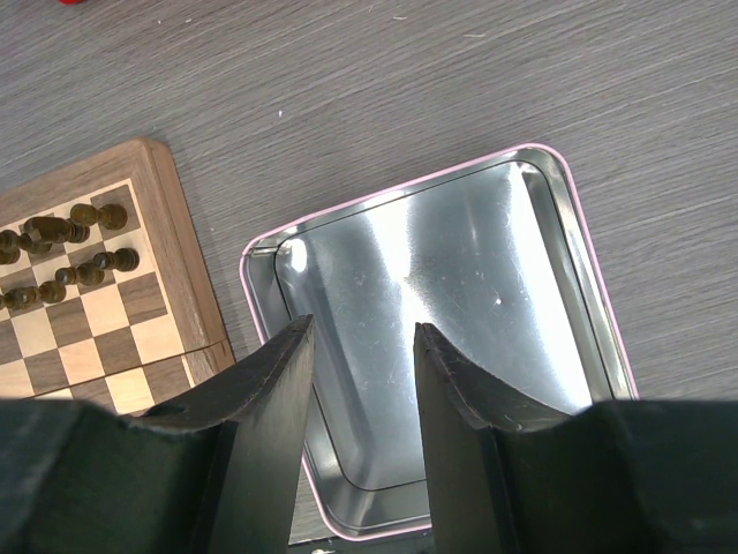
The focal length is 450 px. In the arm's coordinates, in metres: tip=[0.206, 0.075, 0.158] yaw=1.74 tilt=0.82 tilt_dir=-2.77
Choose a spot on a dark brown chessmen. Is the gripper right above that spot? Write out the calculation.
Dark brown chessmen: pixel (111, 216)
Spot straight below the gripper: (413, 288)
Gap right in the image ~ -0.192 m
Gap up in the image ~ 0.046 m
Image right, in the arm's axes = (cos(yaw), sin(yaw)) = (cos(1.74), sin(1.74)) = (-0.168, 0.986)
Image up, in the arm's axes = (-sin(yaw), cos(yaw)) = (-0.986, -0.168)
Move = gap right * image right + gap up * image up = -0.192 * (-0.168, 0.986) + 0.046 * (-0.986, -0.168) = (-0.013, -0.197) m
New position = tip + move = (0.206, 0.075) + (-0.013, -0.197) = (0.193, -0.122) m
Distance to move = sqrt((-0.013)**2 + (-0.197)**2) = 0.197 m
Lined up (within 0.02 m)? 0.197 >= 0.02, so no
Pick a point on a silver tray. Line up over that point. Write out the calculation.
Silver tray: pixel (475, 248)
Spot straight below the gripper: (413, 288)
Gap right in the image ~ 0.038 m
Gap up in the image ~ 0.026 m
Image right, in the arm's axes = (cos(yaw), sin(yaw)) = (cos(1.74), sin(1.74)) = (-0.168, 0.986)
Image up, in the arm's axes = (-sin(yaw), cos(yaw)) = (-0.986, -0.168)
Move = gap right * image right + gap up * image up = 0.038 * (-0.168, 0.986) + 0.026 * (-0.986, -0.168) = (-0.032, 0.033) m
New position = tip + move = (0.206, 0.075) + (-0.032, 0.033) = (0.174, 0.108) m
Distance to move = sqrt((-0.032)**2 + 0.033**2) = 0.046 m
Lined up to begin with (within 0.02 m)? 0.046 >= 0.02, so no
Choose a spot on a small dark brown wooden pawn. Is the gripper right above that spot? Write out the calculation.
Small dark brown wooden pawn: pixel (44, 230)
Spot straight below the gripper: (413, 288)
Gap right in the image ~ -0.222 m
Gap up in the image ~ 0.037 m
Image right, in the arm's axes = (cos(yaw), sin(yaw)) = (cos(1.74), sin(1.74)) = (-0.168, 0.986)
Image up, in the arm's axes = (-sin(yaw), cos(yaw)) = (-0.986, -0.168)
Move = gap right * image right + gap up * image up = -0.222 * (-0.168, 0.986) + 0.037 * (-0.986, -0.168) = (0.001, -0.225) m
New position = tip + move = (0.206, 0.075) + (0.001, -0.225) = (0.207, -0.150) m
Distance to move = sqrt(0.001**2 + (-0.225)**2) = 0.225 m
Lined up (within 0.02 m)? 0.225 >= 0.02, so no
